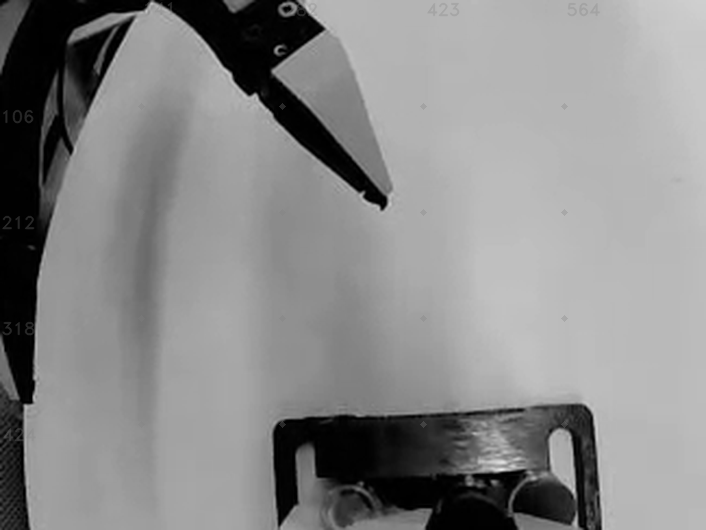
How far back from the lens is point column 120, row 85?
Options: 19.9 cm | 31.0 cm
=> 31.0 cm
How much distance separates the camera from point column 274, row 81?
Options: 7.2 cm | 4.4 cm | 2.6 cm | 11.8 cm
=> 11.8 cm
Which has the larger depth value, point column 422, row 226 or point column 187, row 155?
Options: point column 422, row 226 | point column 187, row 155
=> point column 187, row 155
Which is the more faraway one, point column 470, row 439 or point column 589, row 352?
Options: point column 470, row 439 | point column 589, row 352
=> point column 589, row 352
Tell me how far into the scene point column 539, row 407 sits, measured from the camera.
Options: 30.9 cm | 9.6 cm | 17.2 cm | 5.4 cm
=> 17.2 cm
